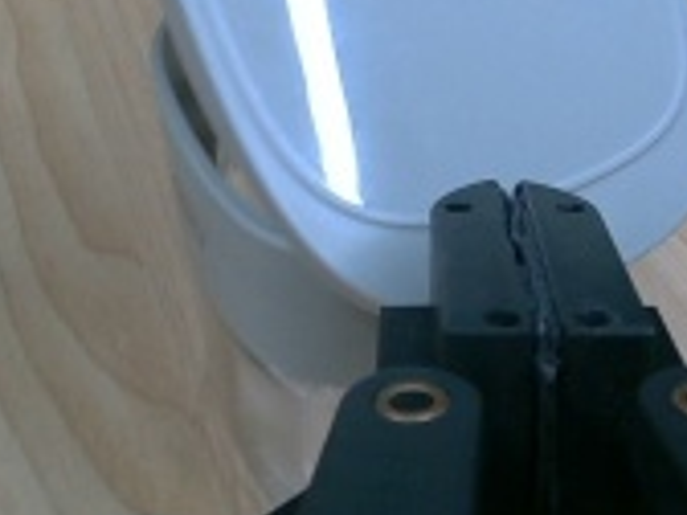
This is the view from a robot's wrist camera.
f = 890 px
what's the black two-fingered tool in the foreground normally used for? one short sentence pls It's a gripper, used for grasping and holding objects.
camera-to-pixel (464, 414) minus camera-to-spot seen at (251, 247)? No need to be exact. -6cm.
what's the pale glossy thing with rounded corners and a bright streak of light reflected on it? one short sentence It's a lid sitting on a pale container.
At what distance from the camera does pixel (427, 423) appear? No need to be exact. 7cm.
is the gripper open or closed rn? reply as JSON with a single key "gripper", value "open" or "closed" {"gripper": "closed"}
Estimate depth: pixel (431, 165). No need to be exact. 11cm.
